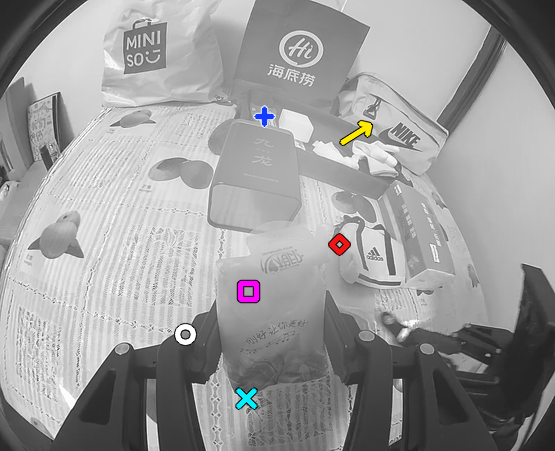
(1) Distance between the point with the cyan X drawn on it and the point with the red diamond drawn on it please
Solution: 178 mm.
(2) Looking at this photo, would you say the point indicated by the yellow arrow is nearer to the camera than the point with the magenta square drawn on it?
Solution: No.
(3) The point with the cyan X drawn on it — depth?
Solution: 135 mm.
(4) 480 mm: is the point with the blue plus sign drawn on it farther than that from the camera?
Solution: No.
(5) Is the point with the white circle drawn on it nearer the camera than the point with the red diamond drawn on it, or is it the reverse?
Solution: The point with the white circle drawn on it.
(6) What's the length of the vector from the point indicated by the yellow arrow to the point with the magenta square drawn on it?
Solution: 505 mm.
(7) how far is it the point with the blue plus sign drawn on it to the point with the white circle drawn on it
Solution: 386 mm.
